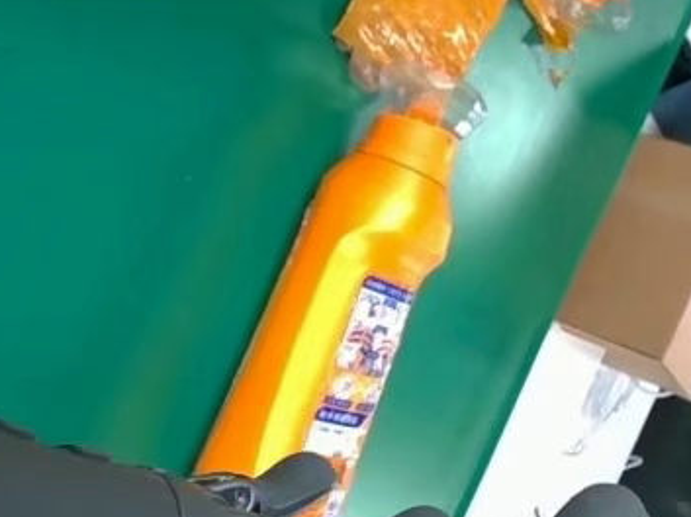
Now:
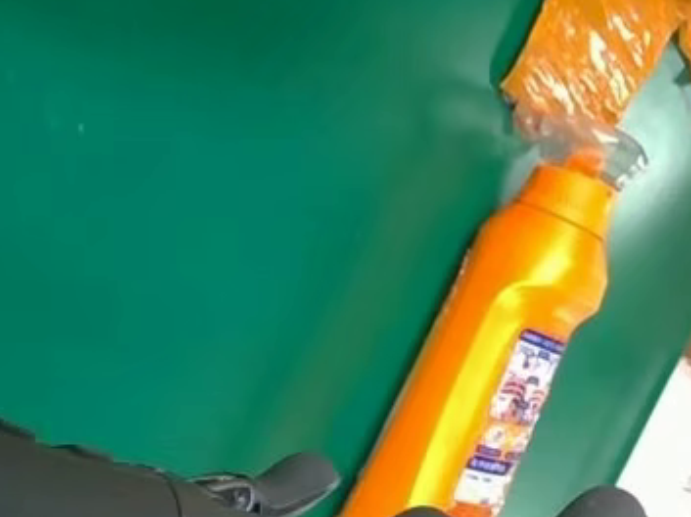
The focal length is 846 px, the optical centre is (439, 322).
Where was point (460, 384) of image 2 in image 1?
[306, 335]
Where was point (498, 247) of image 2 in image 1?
[340, 196]
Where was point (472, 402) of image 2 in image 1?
[318, 352]
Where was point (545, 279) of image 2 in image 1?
[387, 225]
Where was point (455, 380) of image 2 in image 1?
[299, 331]
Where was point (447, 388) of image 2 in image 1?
[291, 340]
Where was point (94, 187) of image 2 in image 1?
out of view
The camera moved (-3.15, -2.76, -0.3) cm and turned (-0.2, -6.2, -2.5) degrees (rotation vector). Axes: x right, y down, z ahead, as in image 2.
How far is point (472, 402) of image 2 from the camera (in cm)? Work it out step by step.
Match in image 1: (318, 352)
Lens distortion: small
Without the rotation = (318, 352) rotated by (0.2, 6.2, 2.5) degrees = (409, 345)
Parallax in x = 409 - 472 = -63 px
Pixels from centre = 409 - 439 = -30 px
Depth = (focal length * move right - pixels from centre * move ahead) / parallax = (846 * (-3.15) - (-30) * (-0.3)) / (-63) = (-2664.9 - 9) / (-63) = -2673.9 / (-63) = 42.4 cm
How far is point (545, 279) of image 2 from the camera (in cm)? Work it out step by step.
Match in image 1: (387, 225)
Lens distortion: small
Without the rotation = (387, 225) rotated by (0.2, 6.2, 2.5) degrees = (483, 222)
Parallax in x = 483 - 545 = -62 px
Pixels from centre = 483 - 439 = 44 px
Depth = (focal length * move right - pixels from centre * move ahead) / parallax = (846 * (-3.15) - 44 * (-0.3)) / (-62) = (-2664.9 - (-13.2)) / (-62) = -2651.7 / (-62) = 42.8 cm
